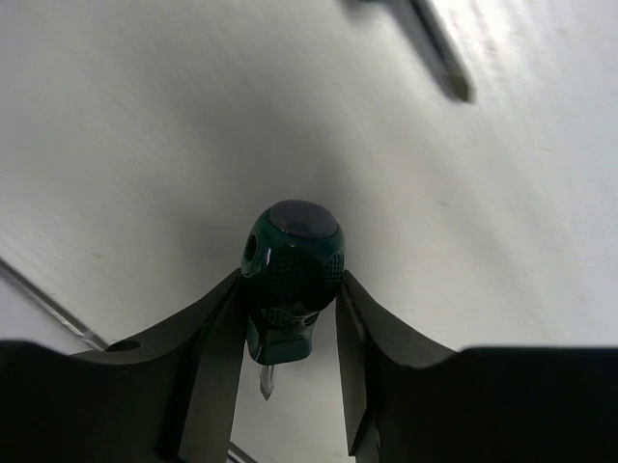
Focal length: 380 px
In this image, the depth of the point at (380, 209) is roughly 13.5cm.
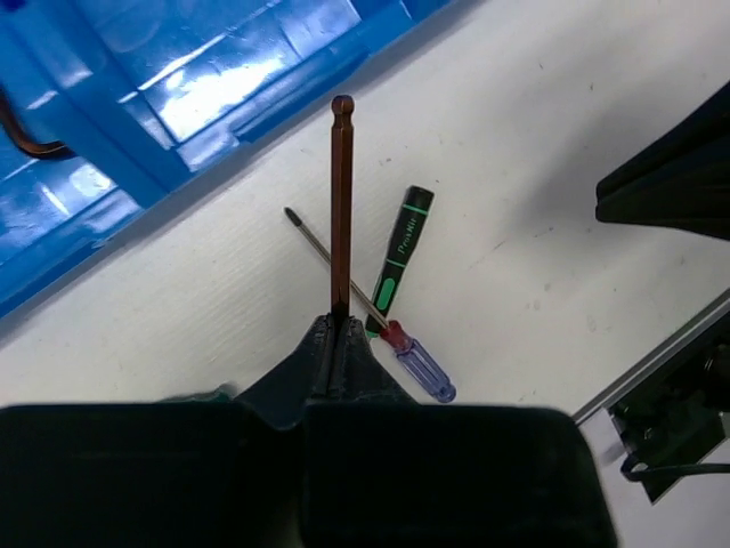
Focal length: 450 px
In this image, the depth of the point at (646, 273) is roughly 34.4cm.
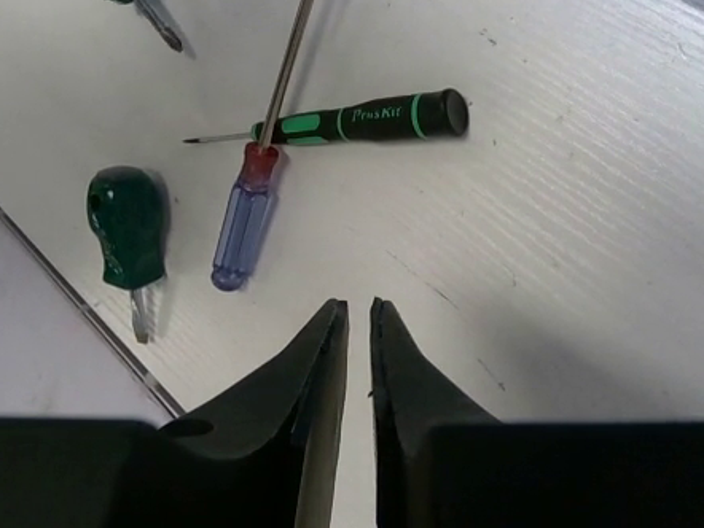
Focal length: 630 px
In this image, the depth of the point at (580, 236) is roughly 21.1cm.
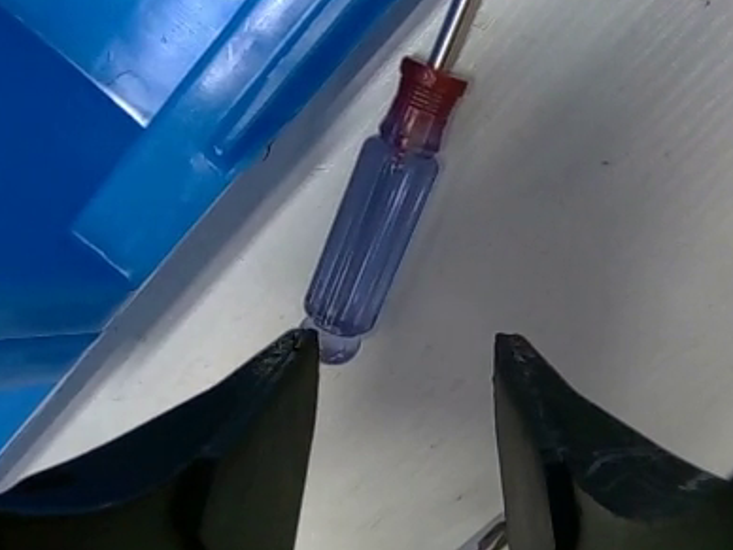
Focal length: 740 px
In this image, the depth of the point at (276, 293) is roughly 18.8cm.
